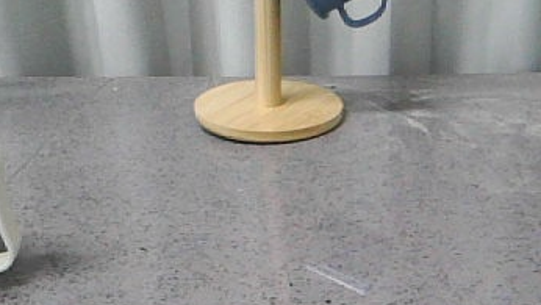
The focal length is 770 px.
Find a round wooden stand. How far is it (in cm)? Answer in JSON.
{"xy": [230, 111], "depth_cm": 64.0}
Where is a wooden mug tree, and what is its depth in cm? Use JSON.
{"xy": [268, 107], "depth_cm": 64.8}
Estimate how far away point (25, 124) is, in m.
0.664
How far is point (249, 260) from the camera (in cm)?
44.8
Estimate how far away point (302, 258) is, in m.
0.449
